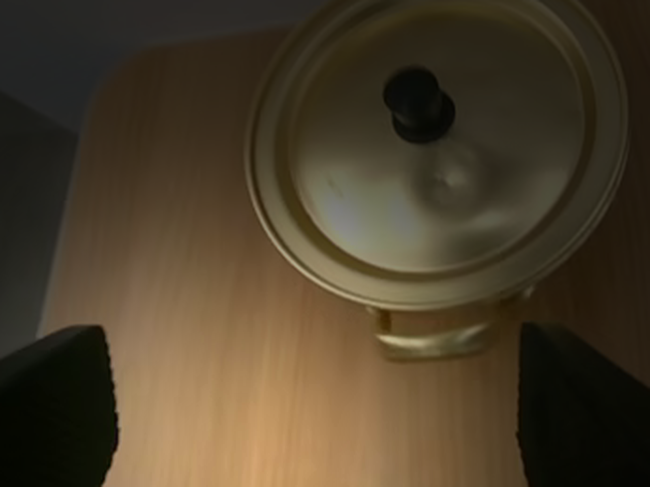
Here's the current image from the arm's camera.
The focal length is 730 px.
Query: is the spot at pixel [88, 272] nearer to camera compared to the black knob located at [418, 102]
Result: nope
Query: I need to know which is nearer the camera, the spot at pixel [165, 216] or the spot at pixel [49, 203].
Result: the spot at pixel [165, 216]
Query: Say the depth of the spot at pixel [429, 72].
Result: 0.293 metres
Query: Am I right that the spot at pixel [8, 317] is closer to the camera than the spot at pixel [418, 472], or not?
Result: nope
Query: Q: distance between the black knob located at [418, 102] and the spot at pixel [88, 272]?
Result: 0.258 metres
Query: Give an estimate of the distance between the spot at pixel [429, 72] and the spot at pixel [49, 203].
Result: 1.391 metres
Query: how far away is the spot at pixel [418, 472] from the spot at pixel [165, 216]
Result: 0.211 metres
